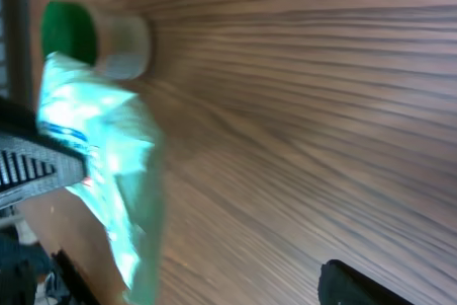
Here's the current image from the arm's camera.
lateral/vertical alignment correction for the green lid -> 93 mm to the left, then 49 mm up
What's the approach-axis offset to the green lid from the fingertips? -> 203 mm
